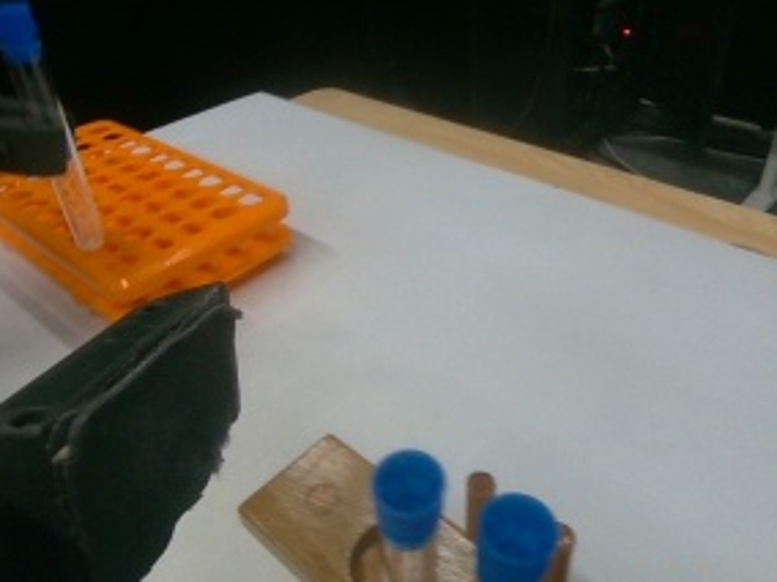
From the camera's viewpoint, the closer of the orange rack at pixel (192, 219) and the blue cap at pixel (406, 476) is the blue cap.
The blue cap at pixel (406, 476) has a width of 0.014 m.
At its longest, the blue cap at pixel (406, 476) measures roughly 0.021 m.
